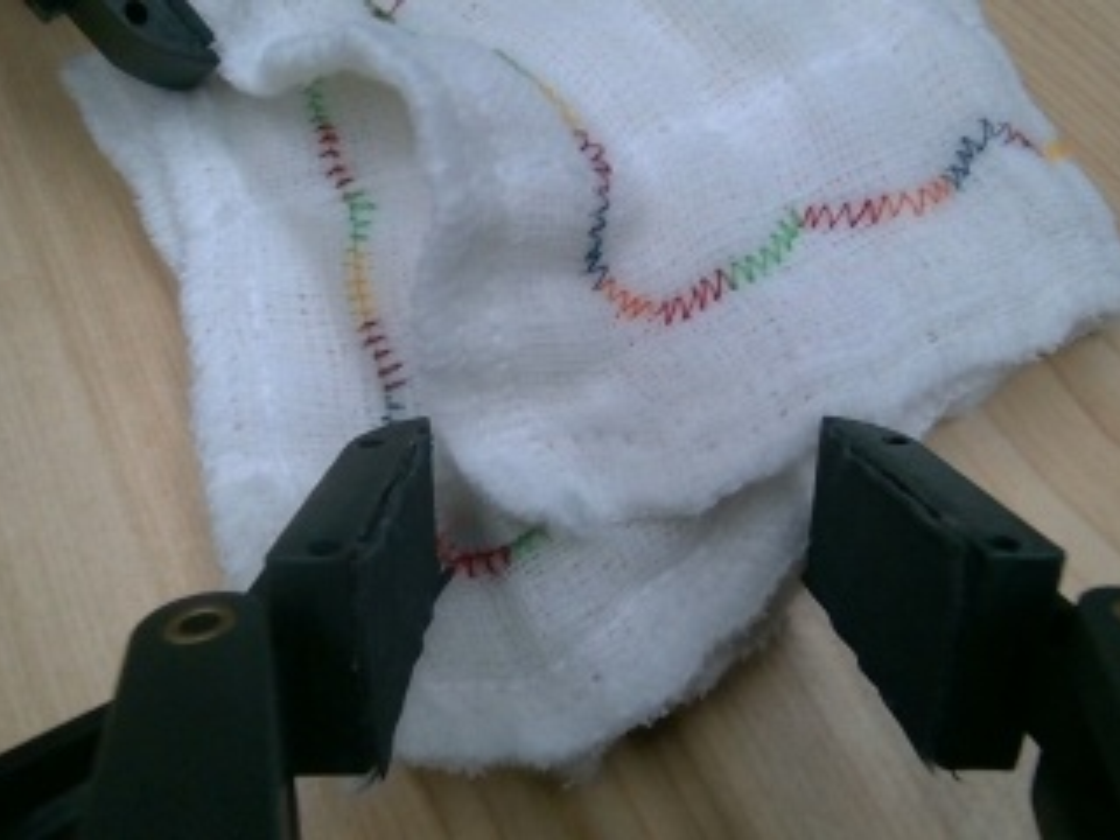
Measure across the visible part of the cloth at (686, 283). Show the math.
True size ~ 14.2 cm
Endpoints: (200, 442), (1068, 159)
Apparent size = sqrt((1068 - 200)**2 + (442 - 159)**2) = 913 px
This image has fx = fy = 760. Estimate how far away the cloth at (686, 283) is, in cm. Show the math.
Depth = focal length * true size / apparent size = 760 * 14.2 / 913 = 11.8 cm
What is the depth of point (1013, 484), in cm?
12.4
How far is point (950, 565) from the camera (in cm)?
6.7
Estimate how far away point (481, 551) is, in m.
0.094
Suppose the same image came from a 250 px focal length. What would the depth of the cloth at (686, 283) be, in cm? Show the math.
Depth = focal length * true size / apparent size = 250 * 14.2 / 913 = 3.9 cm
